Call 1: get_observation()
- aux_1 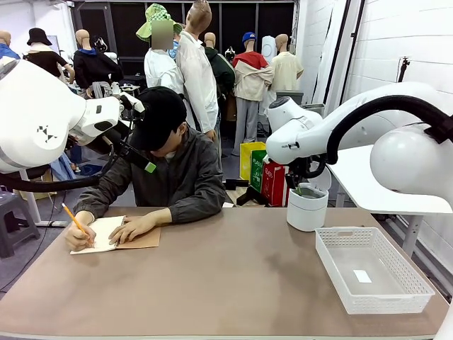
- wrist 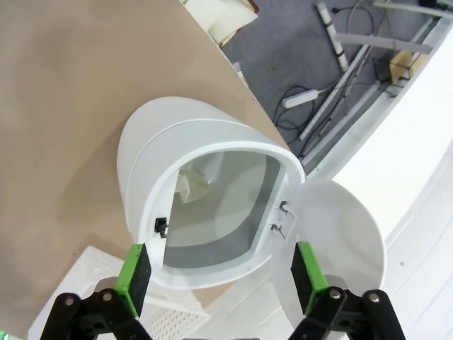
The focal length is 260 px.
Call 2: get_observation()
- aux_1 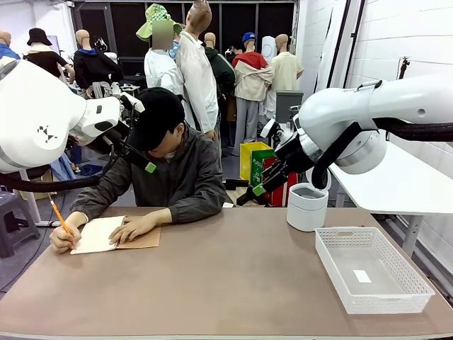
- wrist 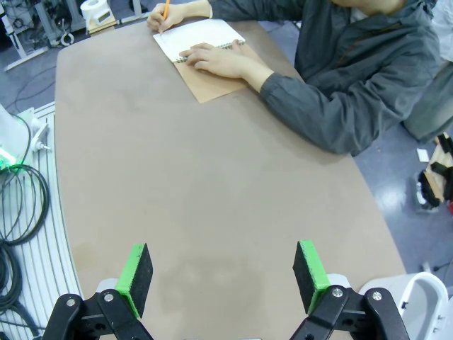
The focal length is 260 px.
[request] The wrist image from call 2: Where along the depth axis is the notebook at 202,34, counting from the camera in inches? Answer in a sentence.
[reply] The camera sees the notebook at 202,34 at a depth of 24.4 in.
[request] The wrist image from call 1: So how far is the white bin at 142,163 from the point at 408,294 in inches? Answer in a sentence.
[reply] The distance of the white bin at 142,163 from the point at 408,294 is about 54.8 in.
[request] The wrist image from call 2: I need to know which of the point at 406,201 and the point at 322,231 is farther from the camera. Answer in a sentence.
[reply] Of the two, the point at 406,201 and the point at 322,231, the farther is the point at 406,201.
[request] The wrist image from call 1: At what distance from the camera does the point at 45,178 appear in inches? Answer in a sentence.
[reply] The point at 45,178 appears at a camera distance of 8.9 in.
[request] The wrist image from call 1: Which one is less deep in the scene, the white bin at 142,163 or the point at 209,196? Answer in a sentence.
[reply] Of the point at 209,196 and the white bin at 142,163, the one nearer the lens is the white bin at 142,163.
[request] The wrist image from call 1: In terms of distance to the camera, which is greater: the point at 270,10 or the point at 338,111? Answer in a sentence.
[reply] In terms of distance to the camera, between the point at 270,10 and the point at 338,111 the larger belongs to the point at 338,111.
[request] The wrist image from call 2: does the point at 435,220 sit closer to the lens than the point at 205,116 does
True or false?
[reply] False
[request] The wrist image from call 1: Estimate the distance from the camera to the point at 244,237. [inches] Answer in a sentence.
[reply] The camera's distance to the point at 244,237 comes out to 9.6 in.
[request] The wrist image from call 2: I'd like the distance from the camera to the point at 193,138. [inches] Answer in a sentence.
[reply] The depth at the point at 193,138 is 19.5 in.
